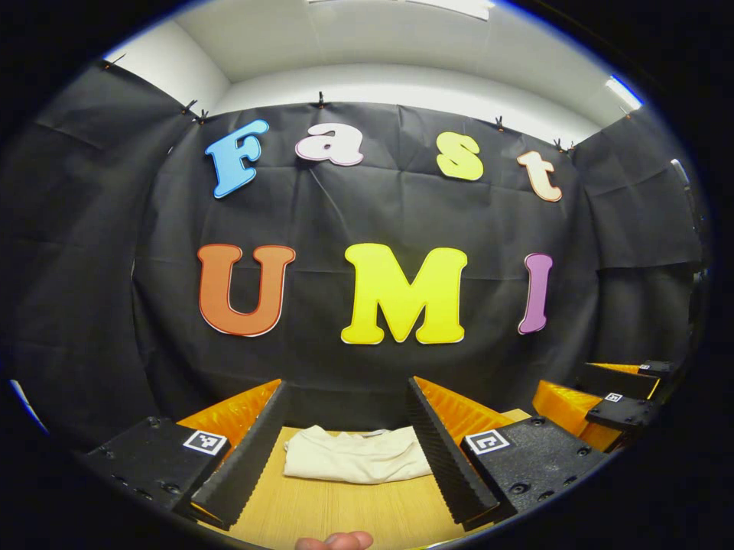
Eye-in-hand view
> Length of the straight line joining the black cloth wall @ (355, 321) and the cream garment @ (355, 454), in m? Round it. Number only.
0.44
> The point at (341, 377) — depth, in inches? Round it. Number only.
24
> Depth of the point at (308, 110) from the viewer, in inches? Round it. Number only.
26
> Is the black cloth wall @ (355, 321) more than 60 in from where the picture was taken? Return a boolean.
False
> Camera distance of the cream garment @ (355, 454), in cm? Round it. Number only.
50
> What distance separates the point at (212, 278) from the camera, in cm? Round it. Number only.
62
